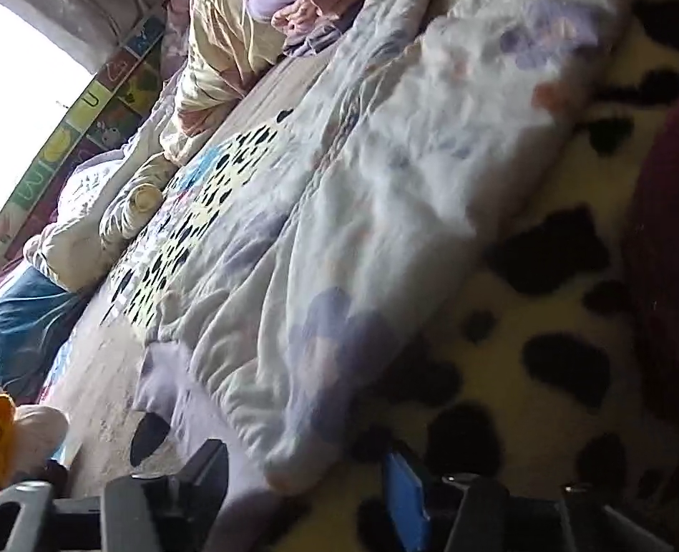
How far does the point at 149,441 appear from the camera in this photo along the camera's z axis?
1.061ft

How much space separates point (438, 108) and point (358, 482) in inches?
6.00

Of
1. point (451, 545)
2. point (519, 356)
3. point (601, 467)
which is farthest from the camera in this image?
point (519, 356)

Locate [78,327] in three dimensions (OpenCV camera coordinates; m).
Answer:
(-0.633, 0.115, 1.184)

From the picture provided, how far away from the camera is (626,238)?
14.9cm

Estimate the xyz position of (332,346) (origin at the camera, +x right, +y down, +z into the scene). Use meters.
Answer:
(-0.002, 0.021, 0.162)

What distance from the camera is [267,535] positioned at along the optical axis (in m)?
0.18

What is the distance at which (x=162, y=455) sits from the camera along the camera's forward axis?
0.951ft

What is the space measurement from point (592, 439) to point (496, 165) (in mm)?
97

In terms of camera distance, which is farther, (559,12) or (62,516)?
(559,12)

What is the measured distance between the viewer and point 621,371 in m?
0.13

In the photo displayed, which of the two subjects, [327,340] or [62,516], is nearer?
[62,516]

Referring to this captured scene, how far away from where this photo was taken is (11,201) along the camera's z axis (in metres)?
1.61

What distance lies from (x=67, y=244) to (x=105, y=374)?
2.697 feet

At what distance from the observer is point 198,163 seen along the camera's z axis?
995 mm

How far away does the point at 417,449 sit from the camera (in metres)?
0.16

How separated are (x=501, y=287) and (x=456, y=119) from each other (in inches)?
2.97

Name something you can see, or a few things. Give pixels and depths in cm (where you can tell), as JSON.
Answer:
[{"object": "floral garment", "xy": [373, 213], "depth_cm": 19.4}, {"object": "spotted fleece blanket", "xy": [537, 328], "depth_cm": 15.6}, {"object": "bed", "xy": [101, 399]}]
